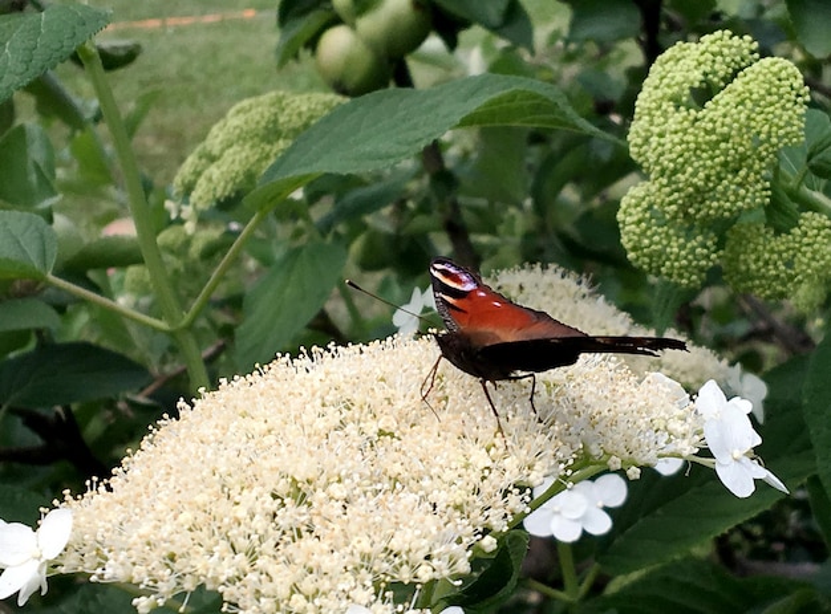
The plant stem located at 142,219 appears at a camera distance of 17.2 inches.
In the real scene, the dark green leaf located at 413,127 and the plant stem located at 142,219 are separated by 3.4 inches, point to point.
